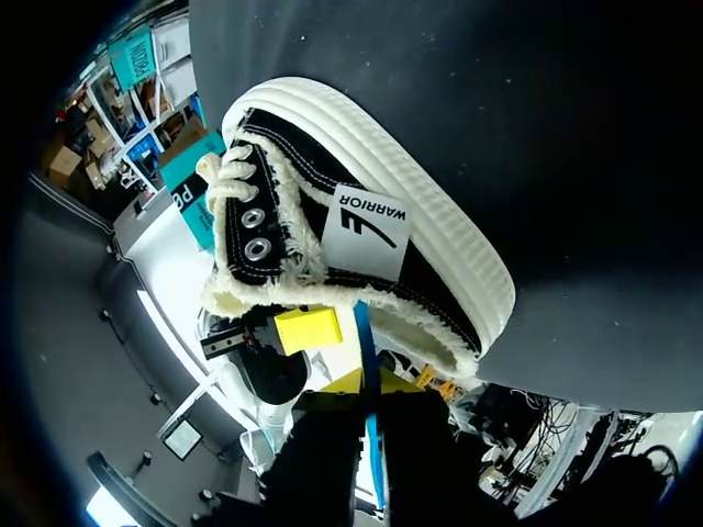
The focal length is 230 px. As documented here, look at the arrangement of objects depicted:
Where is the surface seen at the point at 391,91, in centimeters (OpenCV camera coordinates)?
(1.2, -8.8, 8.2)

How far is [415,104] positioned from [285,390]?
0.243m

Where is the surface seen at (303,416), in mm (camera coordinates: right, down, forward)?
(-21, 46, 66)

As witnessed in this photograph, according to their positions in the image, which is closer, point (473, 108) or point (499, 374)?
point (473, 108)

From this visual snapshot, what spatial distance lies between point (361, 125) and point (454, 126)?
0.048 meters

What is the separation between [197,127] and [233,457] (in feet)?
11.022

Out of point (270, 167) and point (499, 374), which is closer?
point (270, 167)

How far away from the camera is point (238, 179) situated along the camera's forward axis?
10.5cm

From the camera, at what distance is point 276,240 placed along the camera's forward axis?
9.3 centimetres

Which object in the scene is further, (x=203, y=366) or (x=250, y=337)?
(x=203, y=366)

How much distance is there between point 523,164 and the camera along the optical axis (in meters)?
0.065

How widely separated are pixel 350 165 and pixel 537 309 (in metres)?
0.125

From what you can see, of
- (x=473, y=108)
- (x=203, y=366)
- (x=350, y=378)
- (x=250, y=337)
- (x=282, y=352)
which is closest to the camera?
(x=473, y=108)

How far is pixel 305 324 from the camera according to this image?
0.130 m

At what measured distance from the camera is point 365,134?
100 millimetres

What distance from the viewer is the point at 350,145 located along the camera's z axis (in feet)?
0.323

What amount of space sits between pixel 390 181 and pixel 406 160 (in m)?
0.018

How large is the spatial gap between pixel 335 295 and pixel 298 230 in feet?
0.111

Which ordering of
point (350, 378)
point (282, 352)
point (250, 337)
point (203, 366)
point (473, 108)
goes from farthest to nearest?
point (203, 366) > point (250, 337) > point (282, 352) > point (350, 378) > point (473, 108)

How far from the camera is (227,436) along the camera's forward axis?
1895 mm

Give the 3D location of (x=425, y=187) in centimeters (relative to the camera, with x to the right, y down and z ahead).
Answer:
(2.9, -4.5, 10.5)

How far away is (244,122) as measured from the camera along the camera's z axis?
10.6cm

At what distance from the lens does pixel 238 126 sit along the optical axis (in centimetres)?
10.8
